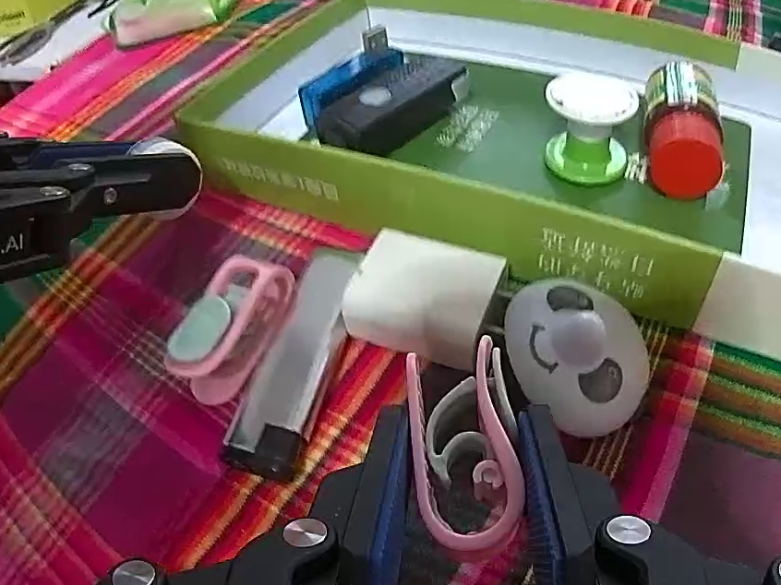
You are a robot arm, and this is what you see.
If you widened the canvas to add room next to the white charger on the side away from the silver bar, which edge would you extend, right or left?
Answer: right
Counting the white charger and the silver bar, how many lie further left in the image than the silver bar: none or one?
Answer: none
